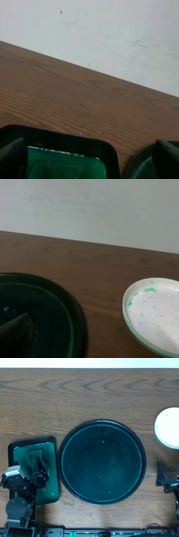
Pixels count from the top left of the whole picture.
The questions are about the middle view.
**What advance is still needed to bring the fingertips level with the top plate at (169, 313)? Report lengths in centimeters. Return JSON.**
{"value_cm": 18.9}

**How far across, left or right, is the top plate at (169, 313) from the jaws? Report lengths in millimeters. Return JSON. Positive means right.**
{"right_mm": 109}

